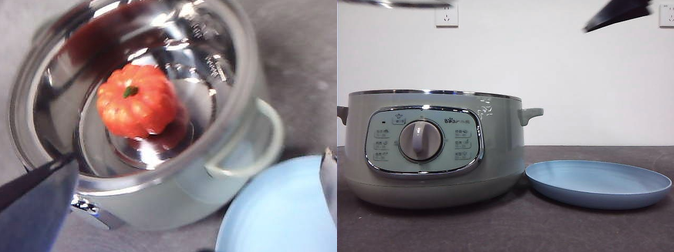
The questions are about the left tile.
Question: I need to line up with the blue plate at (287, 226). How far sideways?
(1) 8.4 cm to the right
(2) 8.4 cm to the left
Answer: 1

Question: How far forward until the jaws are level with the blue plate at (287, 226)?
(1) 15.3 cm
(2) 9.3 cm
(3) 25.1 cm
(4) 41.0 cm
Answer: 1

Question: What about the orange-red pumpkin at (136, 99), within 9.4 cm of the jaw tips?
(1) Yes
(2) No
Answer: 2

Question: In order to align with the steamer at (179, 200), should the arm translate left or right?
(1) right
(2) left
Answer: 2

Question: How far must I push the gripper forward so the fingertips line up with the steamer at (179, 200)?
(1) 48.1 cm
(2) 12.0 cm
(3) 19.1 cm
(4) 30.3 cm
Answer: 2

